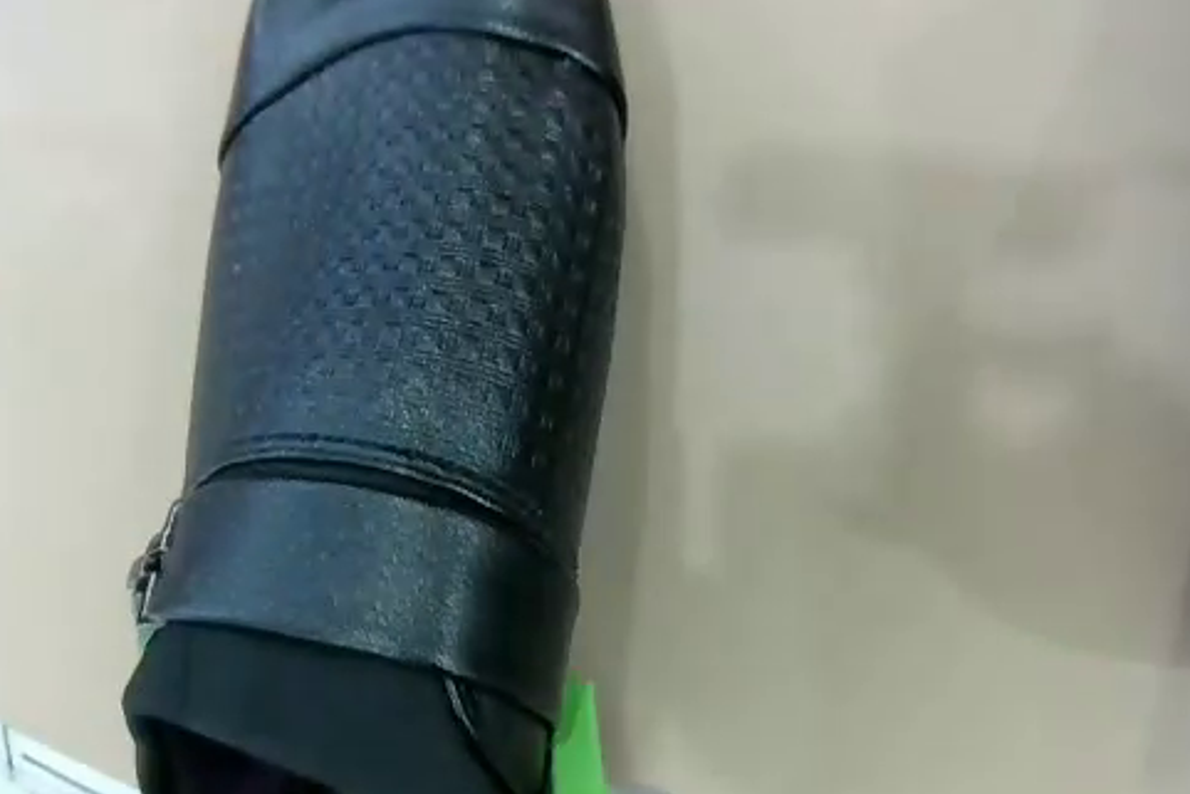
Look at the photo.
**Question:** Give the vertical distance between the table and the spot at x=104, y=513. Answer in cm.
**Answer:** 0.0 cm.

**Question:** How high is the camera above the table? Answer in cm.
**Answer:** 19.6 cm.

